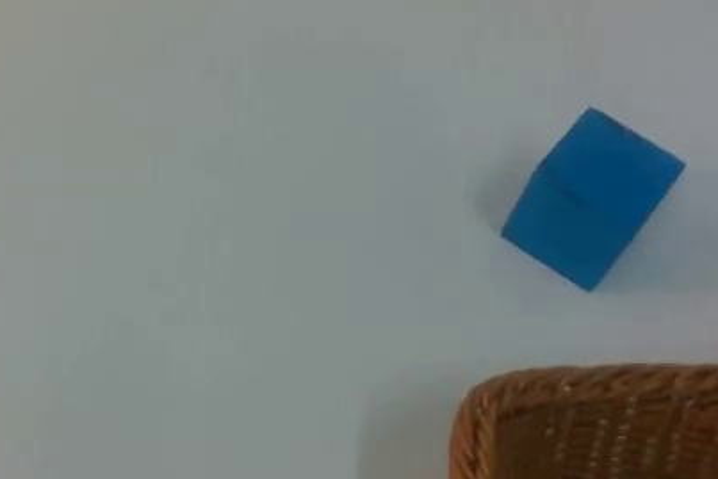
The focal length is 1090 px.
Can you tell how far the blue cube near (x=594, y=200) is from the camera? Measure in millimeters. Roughly 463 mm from the viewpoint.
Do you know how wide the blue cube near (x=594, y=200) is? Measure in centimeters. Looks like 5.0 cm.
